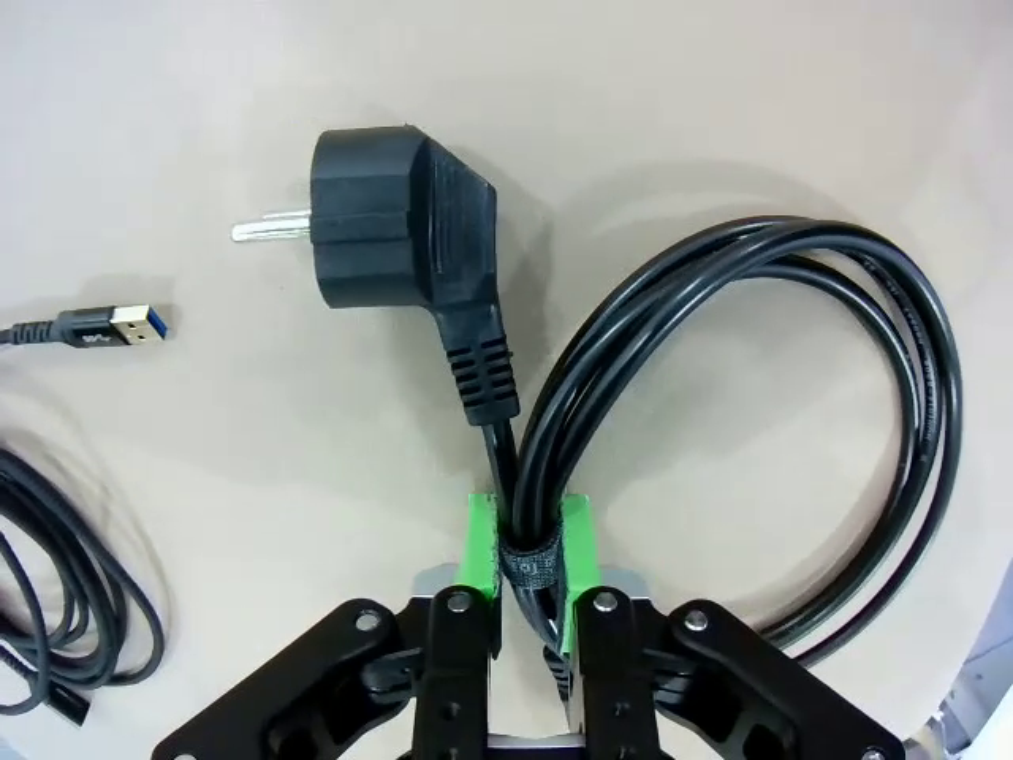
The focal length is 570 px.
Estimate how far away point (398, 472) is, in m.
0.151
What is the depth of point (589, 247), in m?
0.131
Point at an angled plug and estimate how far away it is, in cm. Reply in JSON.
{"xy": [404, 208], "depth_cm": 9.6}
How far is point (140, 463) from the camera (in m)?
0.148
